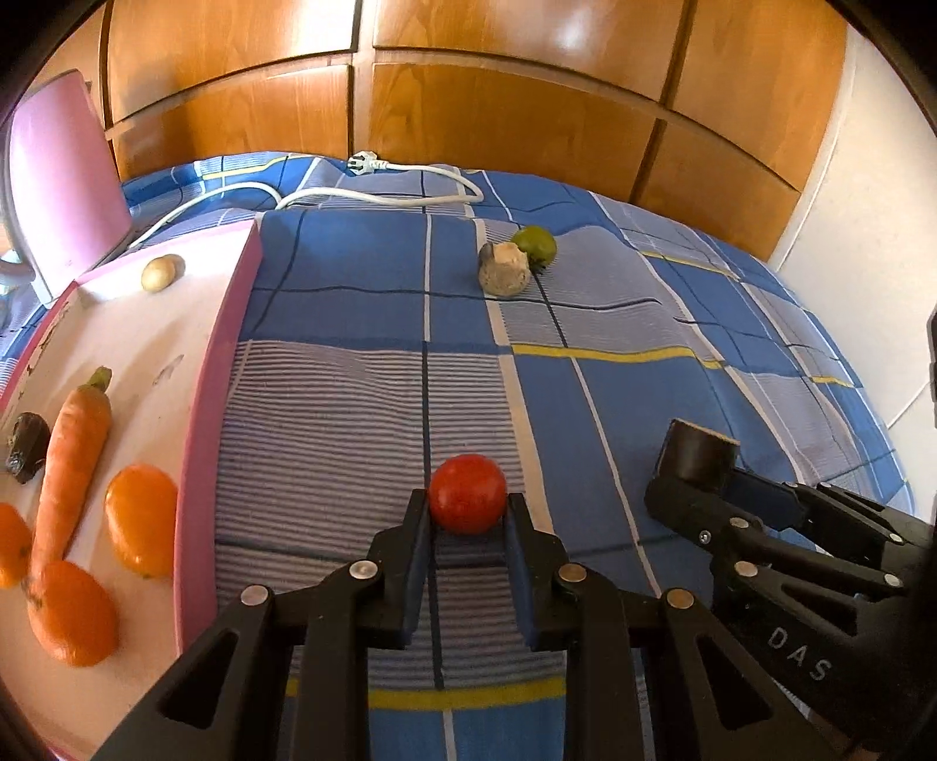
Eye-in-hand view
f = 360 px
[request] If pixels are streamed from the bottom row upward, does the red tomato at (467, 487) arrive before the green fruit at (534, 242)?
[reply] Yes
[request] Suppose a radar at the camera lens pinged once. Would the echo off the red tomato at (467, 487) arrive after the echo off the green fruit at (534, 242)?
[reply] No
